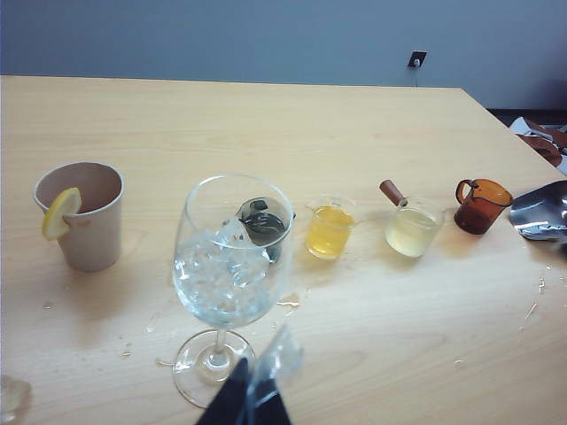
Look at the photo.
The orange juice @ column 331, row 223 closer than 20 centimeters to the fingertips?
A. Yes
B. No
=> B
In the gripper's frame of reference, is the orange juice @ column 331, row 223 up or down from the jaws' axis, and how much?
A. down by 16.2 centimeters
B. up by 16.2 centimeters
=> A
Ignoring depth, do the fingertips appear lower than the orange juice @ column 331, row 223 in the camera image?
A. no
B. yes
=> B
